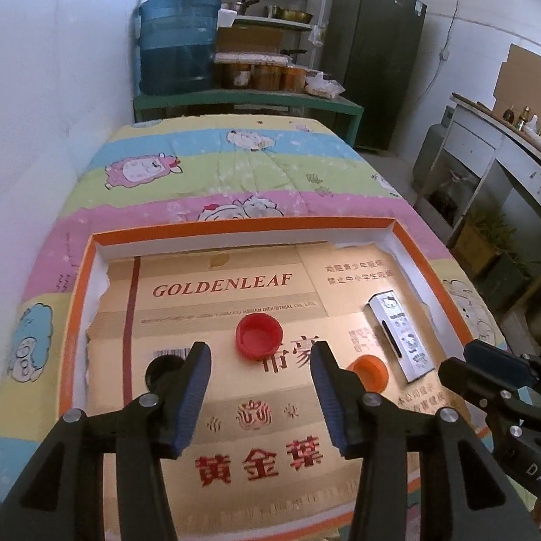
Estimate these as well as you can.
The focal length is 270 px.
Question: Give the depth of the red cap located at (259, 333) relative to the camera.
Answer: 175 mm

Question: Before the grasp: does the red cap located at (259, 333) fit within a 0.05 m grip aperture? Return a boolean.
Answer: True

